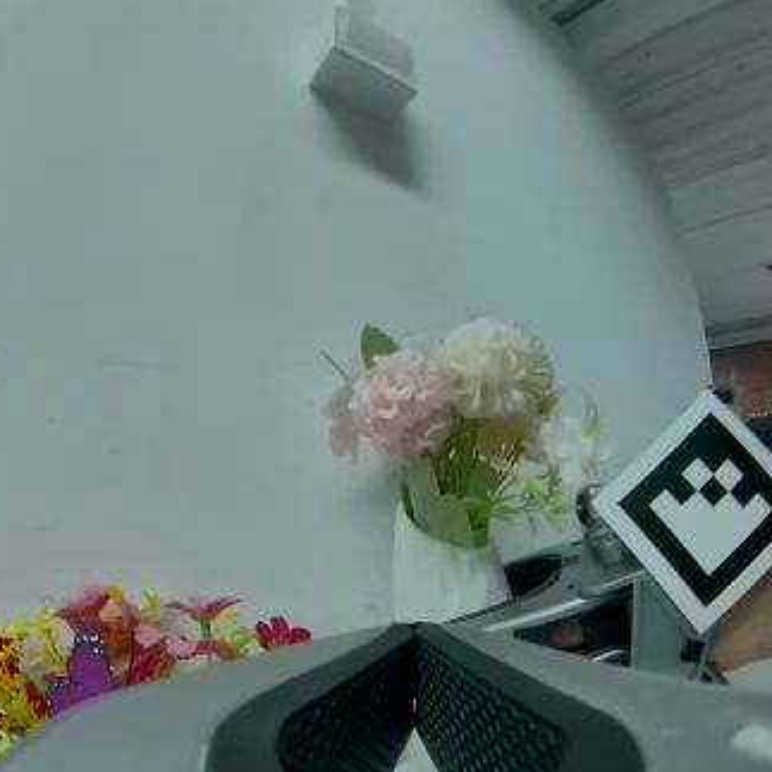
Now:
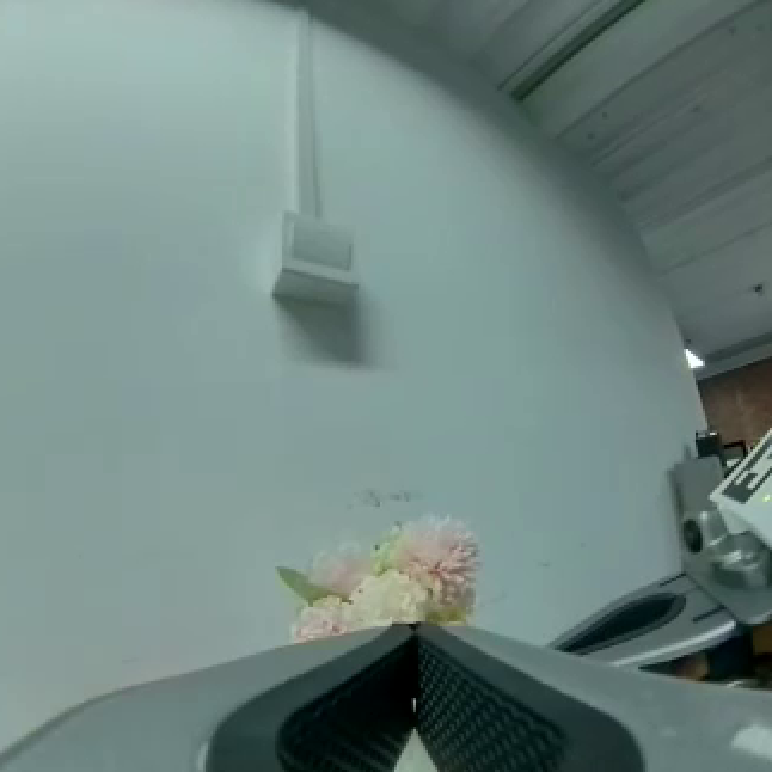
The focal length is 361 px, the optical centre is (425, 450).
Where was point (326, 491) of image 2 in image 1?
[356, 316]
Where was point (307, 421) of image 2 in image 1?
[339, 226]
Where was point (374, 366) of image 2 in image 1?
[420, 191]
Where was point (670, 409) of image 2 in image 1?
[683, 363]
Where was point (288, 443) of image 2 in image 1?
[312, 244]
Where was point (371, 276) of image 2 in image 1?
[425, 99]
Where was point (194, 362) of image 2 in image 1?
[203, 127]
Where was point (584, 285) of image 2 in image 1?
[621, 206]
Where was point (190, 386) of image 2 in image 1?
[191, 151]
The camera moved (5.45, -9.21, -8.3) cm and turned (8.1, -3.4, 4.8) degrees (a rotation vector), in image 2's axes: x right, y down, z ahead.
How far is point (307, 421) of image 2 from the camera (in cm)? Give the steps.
Match in image 1: (339, 226)
Lens distortion: too large to triangulate
Estimated depth ~ 33.5 cm
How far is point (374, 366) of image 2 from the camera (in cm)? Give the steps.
Match in image 1: (420, 191)
Lens distortion: too large to triangulate
Estimated depth ~ 39.4 cm
